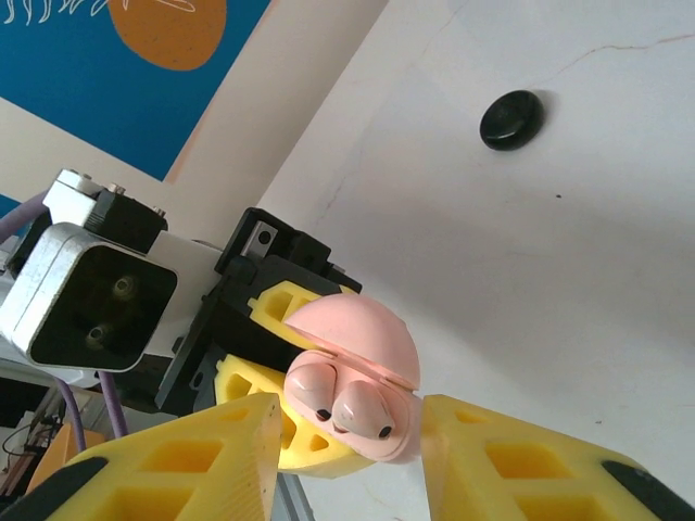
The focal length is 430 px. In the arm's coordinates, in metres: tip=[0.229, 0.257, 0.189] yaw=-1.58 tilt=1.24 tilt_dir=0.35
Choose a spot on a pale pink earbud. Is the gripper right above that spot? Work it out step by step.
Pale pink earbud: pixel (361, 411)
Where the gripper would land: (622, 494)
Offset right in the picture ~ -0.010 m
Offset up in the picture ~ 0.005 m
Picture right, in the arm's axes = (cos(yaw), sin(yaw)) = (cos(-1.58), sin(-1.58)) = (-0.009, -1.000)
Picture up, in the arm's axes = (-sin(yaw), cos(yaw)) = (1.000, -0.009)
Move = offset right * picture right + offset up * picture up = -0.010 * (-0.009, -1.000) + 0.005 * (1.000, -0.009) = (0.005, 0.010) m
New position = tip + move = (0.229, 0.257) + (0.005, 0.010) = (0.234, 0.267) m
Distance to move = sqrt(0.005**2 + 0.010**2) = 0.011 m
Lined up (within 0.02 m)? 0.011 < 0.02, so yes
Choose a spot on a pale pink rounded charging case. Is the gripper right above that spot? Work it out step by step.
Pale pink rounded charging case: pixel (351, 385)
Where the gripper would land: (622, 494)
Offset right in the picture ~ -0.013 m
Offset up in the picture ~ 0.013 m
Picture right, in the arm's axes = (cos(yaw), sin(yaw)) = (cos(-1.58), sin(-1.58)) = (-0.009, -1.000)
Picture up, in the arm's axes = (-sin(yaw), cos(yaw)) = (1.000, -0.009)
Move = offset right * picture right + offset up * picture up = -0.013 * (-0.009, -1.000) + 0.013 * (1.000, -0.009) = (0.013, 0.013) m
New position = tip + move = (0.229, 0.257) + (0.013, 0.013) = (0.242, 0.270) m
Distance to move = sqrt(0.013**2 + 0.013**2) = 0.018 m
Lined up (within 0.02 m)? 0.018 < 0.02, so yes
